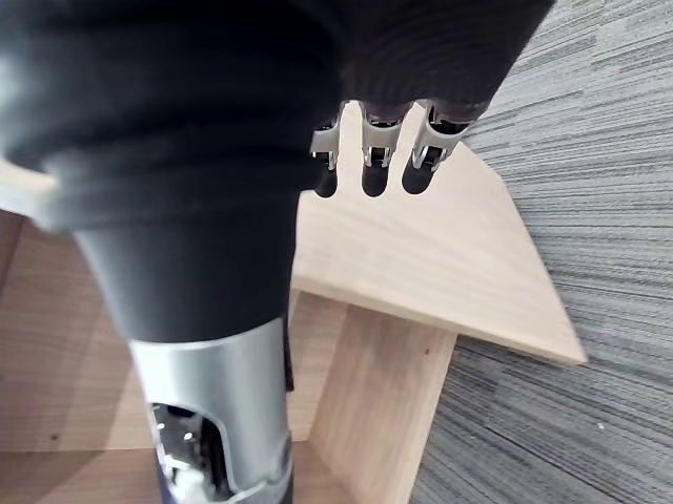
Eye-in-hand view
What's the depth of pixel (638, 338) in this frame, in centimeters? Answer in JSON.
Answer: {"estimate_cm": 49.8}
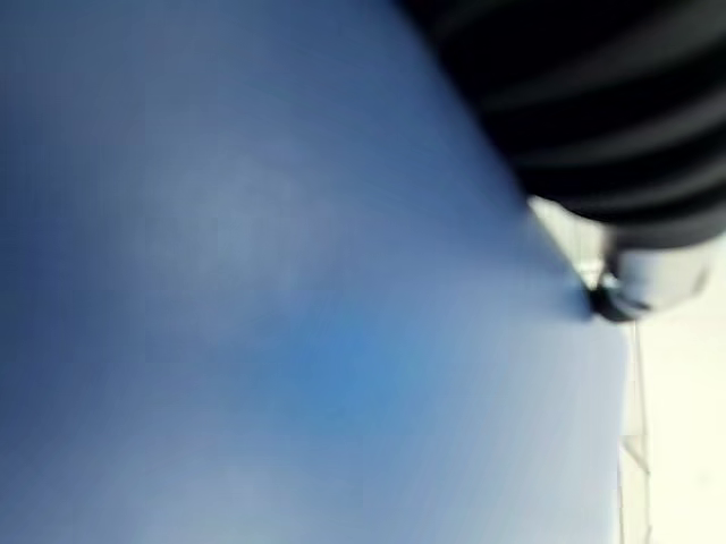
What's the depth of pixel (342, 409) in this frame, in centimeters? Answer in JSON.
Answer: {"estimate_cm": 8.6}
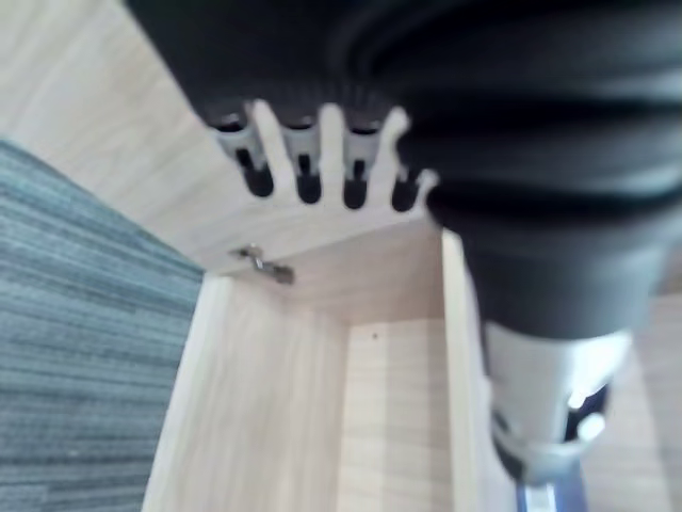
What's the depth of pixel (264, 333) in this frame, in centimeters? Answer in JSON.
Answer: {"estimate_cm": 57.8}
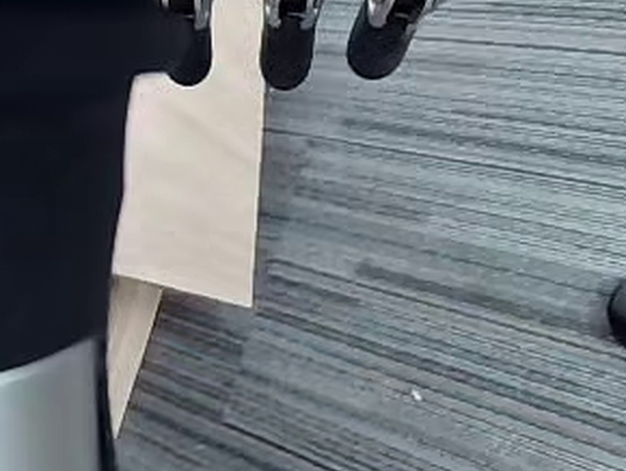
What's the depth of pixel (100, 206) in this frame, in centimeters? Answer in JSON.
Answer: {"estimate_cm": 6.2}
